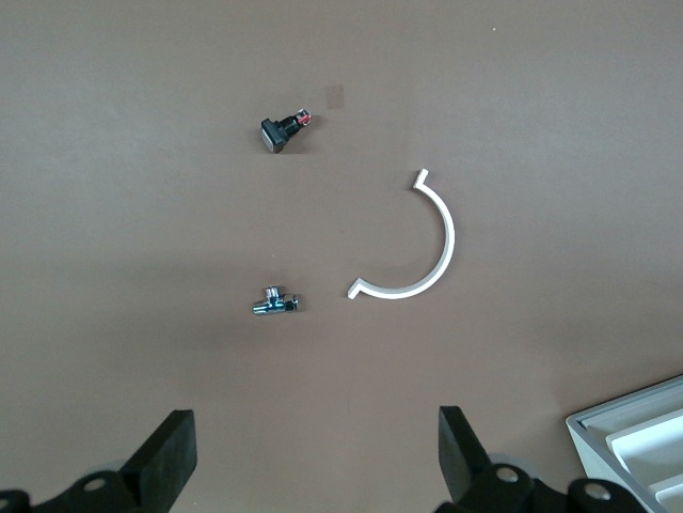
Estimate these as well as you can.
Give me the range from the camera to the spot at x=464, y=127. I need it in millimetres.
532 millimetres

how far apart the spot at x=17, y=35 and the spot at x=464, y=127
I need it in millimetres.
587 millimetres

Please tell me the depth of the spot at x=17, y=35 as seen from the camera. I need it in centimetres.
53.0 centimetres

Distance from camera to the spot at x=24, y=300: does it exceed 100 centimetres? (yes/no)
no

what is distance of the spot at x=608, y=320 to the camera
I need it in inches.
22.3 inches

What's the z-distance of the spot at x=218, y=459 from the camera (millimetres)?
622 millimetres

